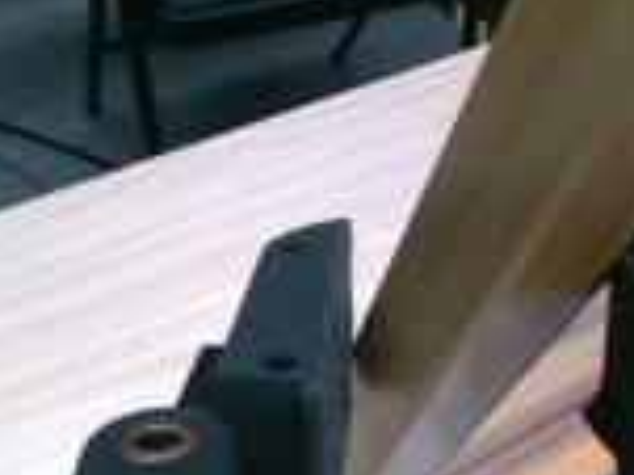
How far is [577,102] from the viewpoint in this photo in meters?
0.065

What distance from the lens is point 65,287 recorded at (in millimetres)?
386

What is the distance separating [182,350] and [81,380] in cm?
3.9

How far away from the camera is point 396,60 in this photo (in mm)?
1610

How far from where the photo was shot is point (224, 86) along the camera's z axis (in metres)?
1.538

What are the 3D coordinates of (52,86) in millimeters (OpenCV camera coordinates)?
(-420, -242, 1520)

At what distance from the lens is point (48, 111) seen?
1475 mm

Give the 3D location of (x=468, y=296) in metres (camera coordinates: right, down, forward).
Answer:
(0.015, 0.006, 0.088)

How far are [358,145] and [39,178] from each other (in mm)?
1003

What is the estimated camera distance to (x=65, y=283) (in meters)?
0.387

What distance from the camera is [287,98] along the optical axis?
1.525m

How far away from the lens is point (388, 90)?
0.492m

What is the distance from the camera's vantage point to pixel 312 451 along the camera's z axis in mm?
76

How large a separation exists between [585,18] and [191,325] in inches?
12.73

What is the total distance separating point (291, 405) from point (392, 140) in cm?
39.4

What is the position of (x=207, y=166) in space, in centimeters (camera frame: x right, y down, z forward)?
(-5.1, -3.4, 44.3)
